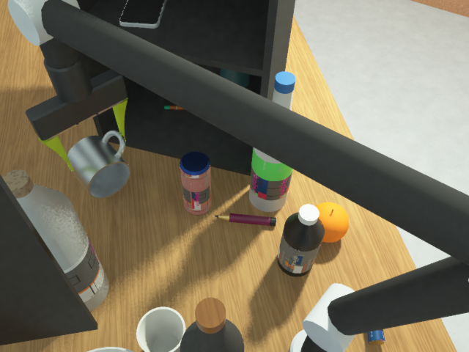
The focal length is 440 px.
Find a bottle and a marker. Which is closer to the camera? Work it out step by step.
Bottle: at (300, 241), depth: about 68.2 cm
Marker: at (248, 219), depth: about 82.4 cm
Depths: 68.2 < 82.4
Closer to the camera: bottle
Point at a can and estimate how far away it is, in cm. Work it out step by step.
Position in the image: (196, 182)
Opposite edges: (182, 184), (210, 182)
Size in the image = sqrt((210 - 182)^2 + (184 - 182)^2) = 28 px
True size: about 5.0 cm
Distance from the camera = focal length * true size / size in the image = 440 * 5.0 / 28 = 78.6 cm
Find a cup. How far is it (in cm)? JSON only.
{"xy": [160, 331], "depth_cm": 69.2}
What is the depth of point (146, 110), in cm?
99.9
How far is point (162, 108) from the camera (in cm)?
100.3
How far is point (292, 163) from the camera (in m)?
0.366
